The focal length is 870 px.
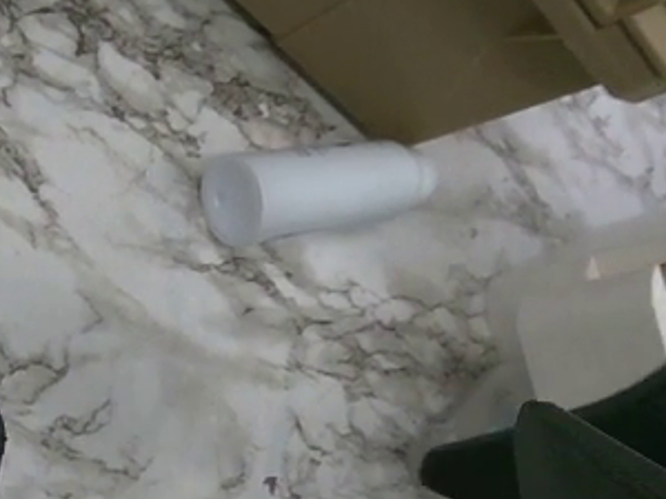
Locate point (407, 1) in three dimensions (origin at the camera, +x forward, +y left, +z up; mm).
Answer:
(424, -35, 118)

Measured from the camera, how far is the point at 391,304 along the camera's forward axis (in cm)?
51.1

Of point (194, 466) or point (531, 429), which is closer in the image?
point (531, 429)

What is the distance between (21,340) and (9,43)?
129 millimetres

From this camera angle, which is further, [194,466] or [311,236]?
[311,236]

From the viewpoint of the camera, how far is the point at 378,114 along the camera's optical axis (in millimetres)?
503

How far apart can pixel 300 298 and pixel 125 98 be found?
0.135 meters

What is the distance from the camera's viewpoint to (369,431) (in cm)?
47.4

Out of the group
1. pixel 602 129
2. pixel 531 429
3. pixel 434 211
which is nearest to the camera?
pixel 531 429

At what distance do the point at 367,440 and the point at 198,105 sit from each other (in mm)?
198

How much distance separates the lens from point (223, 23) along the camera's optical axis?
465mm

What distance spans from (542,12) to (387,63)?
0.090 metres

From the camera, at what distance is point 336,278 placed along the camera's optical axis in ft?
1.584

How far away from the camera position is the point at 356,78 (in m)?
0.482

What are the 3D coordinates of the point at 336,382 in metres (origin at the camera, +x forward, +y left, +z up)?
(0.464, -0.002, -0.072)

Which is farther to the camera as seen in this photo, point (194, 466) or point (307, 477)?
point (307, 477)

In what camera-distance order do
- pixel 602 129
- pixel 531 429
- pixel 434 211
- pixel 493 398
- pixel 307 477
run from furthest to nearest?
pixel 602 129 > pixel 434 211 > pixel 493 398 > pixel 307 477 > pixel 531 429

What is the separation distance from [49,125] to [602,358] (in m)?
0.284

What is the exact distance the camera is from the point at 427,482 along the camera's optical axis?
32.1cm

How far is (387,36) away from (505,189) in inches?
8.42

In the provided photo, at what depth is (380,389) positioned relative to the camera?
48.8 cm

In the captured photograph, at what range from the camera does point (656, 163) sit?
83.2 centimetres

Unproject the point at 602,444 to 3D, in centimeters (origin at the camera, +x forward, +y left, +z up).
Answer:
(12.0, -3.7, -2.7)
